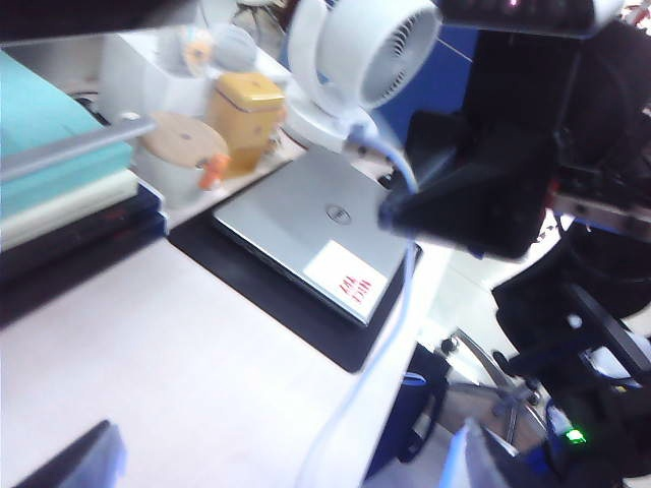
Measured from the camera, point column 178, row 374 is 410 millimeters away.
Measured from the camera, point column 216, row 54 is 602 millimeters away.
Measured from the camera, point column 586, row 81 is 233 millimeters away.
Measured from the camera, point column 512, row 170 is 185 millimeters away.
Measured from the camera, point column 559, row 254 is 1266 millimeters away.
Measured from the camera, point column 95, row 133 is 421 millimeters away.
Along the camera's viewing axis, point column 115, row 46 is 571 millimeters out.
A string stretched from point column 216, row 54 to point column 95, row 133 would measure 241 millimeters.
